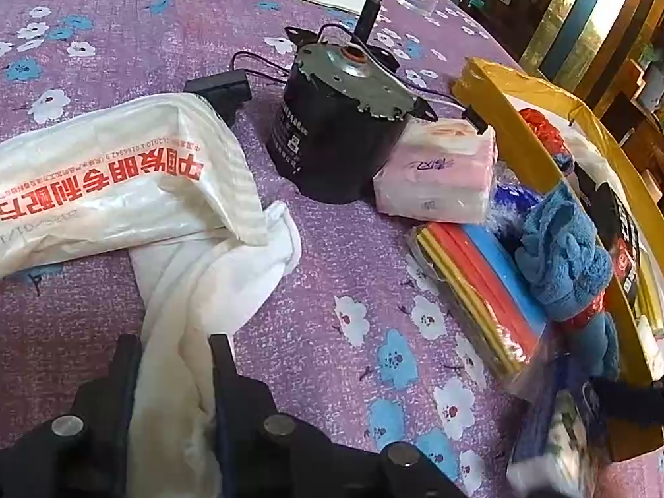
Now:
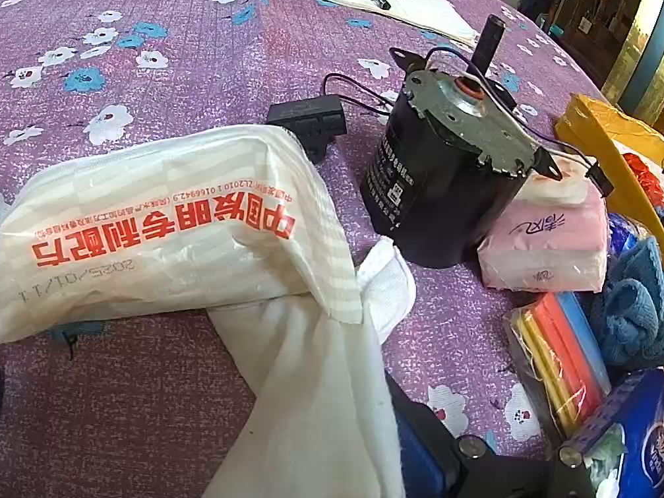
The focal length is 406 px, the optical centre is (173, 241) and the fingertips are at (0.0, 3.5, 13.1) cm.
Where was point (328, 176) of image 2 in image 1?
[239, 135]
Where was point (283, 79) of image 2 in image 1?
[197, 58]
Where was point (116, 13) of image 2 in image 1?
[45, 9]
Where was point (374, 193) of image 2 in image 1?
[278, 145]
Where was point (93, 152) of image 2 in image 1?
[39, 128]
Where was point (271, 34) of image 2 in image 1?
[186, 20]
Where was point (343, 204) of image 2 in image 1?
[251, 157]
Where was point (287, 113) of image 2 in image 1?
[201, 86]
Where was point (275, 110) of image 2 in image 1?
[191, 85]
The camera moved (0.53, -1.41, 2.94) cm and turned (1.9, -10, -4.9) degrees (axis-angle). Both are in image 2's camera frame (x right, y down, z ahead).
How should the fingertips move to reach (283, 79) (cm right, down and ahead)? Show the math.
Same point in image 1: (197, 58)
Lens distortion: too large to triangulate
Estimated depth ≈ 19.9 cm
Right of the camera ≈ 5.9 cm
Down from the camera ≈ -8.6 cm
From the fingertips = (right, down, depth) − fingertips = (5.9, -8.6, 19.9) − (0.0, 3.5, 13.1) = (5.9, -12.1, 6.8) cm
Would the fingertips close on that exact spot? no
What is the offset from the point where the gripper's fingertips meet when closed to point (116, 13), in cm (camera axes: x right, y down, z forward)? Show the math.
Same point in image 1: (45, 9)
Lens distortion: too large to triangulate
Estimated depth ≈ 25.9 cm
Right of the camera ≈ -4.1 cm
Down from the camera ≈ -16.5 cm
From the fingertips = (right, down, depth) − fingertips = (-4.1, -16.5, 25.9) − (0.0, 3.5, 13.1) = (-4.1, -20.0, 12.8) cm
Would the fingertips close on that exact spot? no
